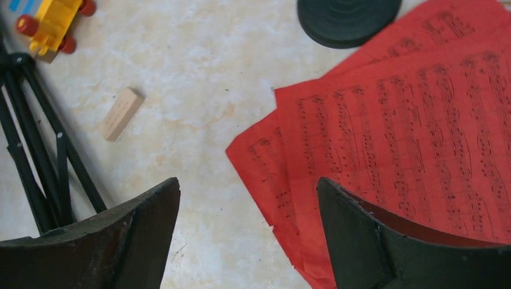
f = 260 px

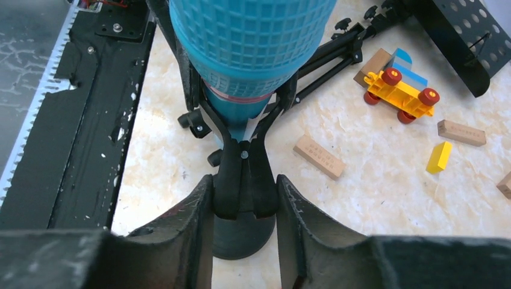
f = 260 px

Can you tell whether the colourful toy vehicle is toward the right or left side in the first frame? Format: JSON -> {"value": "left"}
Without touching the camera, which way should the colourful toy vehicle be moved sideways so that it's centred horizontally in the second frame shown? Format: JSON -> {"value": "left"}
